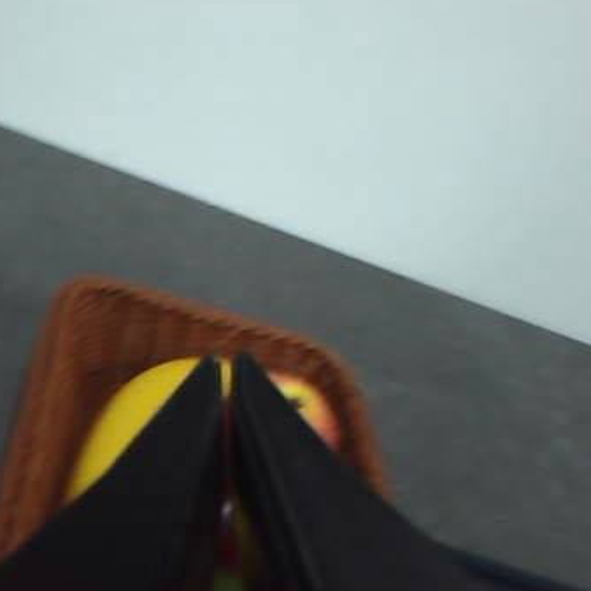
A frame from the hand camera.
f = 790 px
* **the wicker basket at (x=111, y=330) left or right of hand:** left
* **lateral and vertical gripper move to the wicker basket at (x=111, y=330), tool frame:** 72 millimeters left, 184 millimeters down
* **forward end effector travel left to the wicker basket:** 323 millimeters
